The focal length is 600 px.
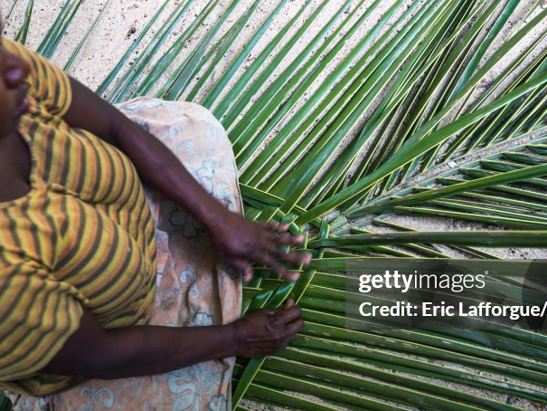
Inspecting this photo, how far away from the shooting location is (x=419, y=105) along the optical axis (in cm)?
114

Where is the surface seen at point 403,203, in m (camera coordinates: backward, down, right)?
(-1.04, 0.00, 0.22)

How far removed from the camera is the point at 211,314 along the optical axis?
987mm

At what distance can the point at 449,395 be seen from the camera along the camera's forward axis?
2.95 feet

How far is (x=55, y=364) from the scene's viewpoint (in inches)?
29.5

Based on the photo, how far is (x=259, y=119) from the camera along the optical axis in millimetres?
1153

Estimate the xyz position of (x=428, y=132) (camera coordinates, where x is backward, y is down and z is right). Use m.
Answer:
(-1.08, -0.13, 0.27)

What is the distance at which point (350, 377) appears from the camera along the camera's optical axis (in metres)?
0.92

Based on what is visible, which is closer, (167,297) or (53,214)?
(53,214)

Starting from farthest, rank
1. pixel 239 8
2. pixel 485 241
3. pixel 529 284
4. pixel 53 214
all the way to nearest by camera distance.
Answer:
1. pixel 239 8
2. pixel 529 284
3. pixel 53 214
4. pixel 485 241

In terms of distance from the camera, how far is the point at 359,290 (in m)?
0.97

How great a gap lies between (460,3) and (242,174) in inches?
21.5

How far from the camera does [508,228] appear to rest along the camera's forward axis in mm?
1047

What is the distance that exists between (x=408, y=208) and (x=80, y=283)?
58 cm

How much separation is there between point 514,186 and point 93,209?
0.75 m

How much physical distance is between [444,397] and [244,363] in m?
0.32

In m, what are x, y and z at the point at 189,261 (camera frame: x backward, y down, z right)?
(-1.03, 0.09, -0.14)

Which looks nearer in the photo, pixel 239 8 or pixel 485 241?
pixel 485 241

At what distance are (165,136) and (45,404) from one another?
18.4 inches

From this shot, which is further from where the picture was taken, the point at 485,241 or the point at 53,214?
the point at 53,214

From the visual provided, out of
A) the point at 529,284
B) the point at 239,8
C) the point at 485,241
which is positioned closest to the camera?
the point at 485,241

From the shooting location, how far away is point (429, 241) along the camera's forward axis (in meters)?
0.72

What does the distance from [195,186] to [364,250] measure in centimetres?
31
